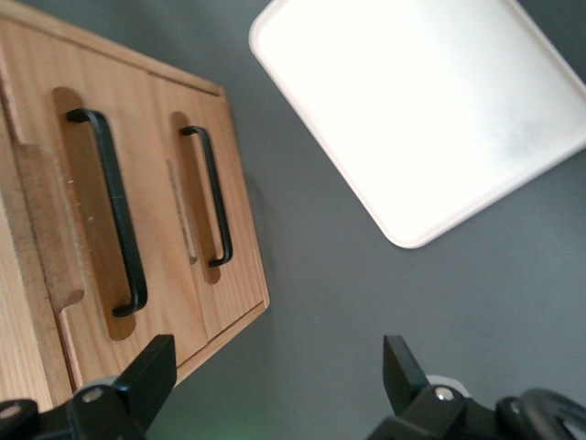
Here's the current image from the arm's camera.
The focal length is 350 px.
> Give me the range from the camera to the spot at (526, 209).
It's 419mm away.
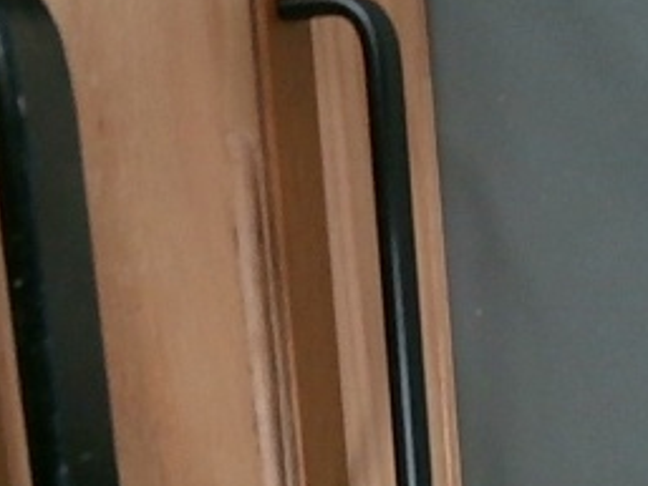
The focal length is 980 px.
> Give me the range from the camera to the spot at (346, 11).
It's 269mm away.
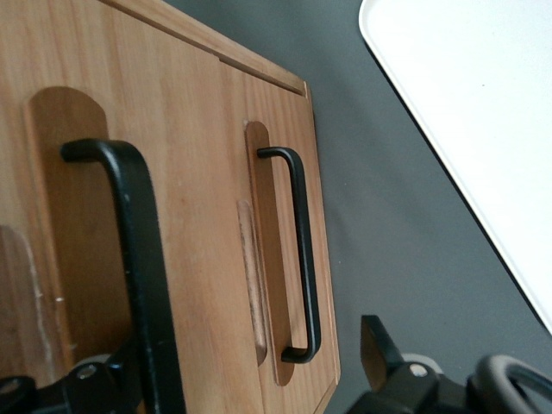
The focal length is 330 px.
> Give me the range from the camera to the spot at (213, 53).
It's 219mm away.
